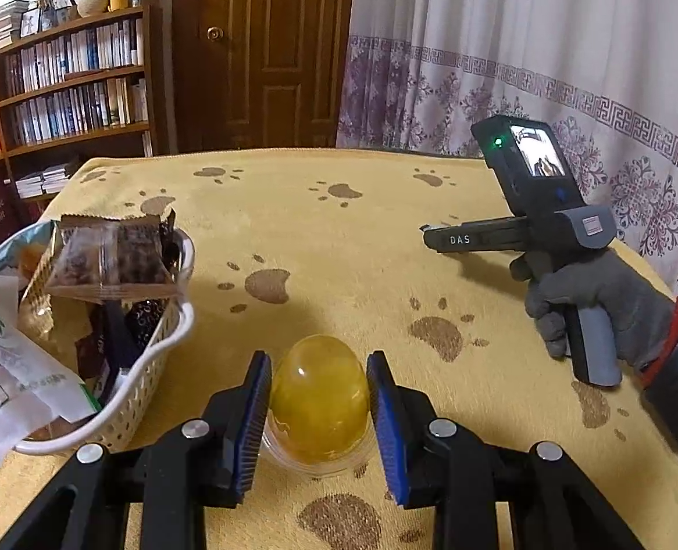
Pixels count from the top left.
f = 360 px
camera to the wooden door distance pls
Answer in inches. -> approx. 51.2 inches
camera to the paw-print tablecloth at (320, 252) longer than camera to the spot at pixel (145, 439)? -> yes
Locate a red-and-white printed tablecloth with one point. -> I don't see a red-and-white printed tablecloth.
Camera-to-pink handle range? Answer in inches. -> I don't see any pink handle in this image.
